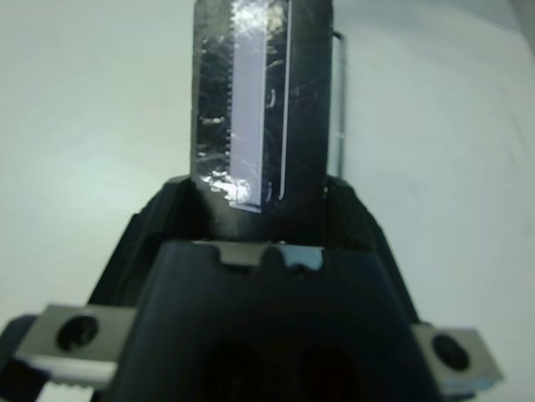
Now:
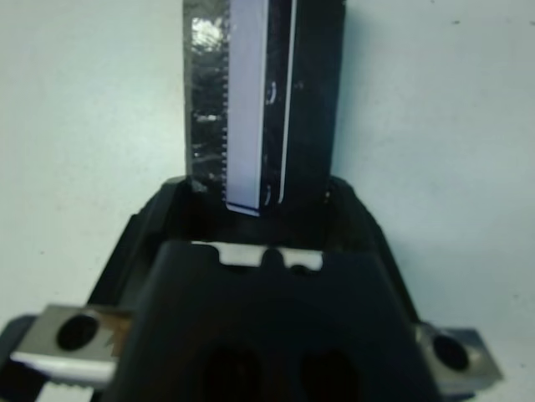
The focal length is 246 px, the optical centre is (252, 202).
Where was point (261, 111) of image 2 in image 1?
moved
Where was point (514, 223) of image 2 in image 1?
[464, 212]
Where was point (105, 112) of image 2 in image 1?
[180, 92]
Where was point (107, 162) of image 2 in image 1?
[174, 123]
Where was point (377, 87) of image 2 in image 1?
[369, 116]
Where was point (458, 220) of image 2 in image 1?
[428, 205]
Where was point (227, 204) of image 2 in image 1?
moved
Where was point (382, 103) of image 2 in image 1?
[373, 126]
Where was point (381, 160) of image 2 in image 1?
[375, 158]
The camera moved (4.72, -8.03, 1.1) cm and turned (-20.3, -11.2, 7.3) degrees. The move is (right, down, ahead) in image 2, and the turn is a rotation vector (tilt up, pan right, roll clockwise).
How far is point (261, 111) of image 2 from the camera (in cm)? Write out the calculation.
In image 1: it moved, so can't triangulate
Estimated depth ≈ 9.0 cm
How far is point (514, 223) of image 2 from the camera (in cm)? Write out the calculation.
In image 1: (464, 212)
Lens distortion: too large to triangulate
Estimated depth ≈ 12.1 cm
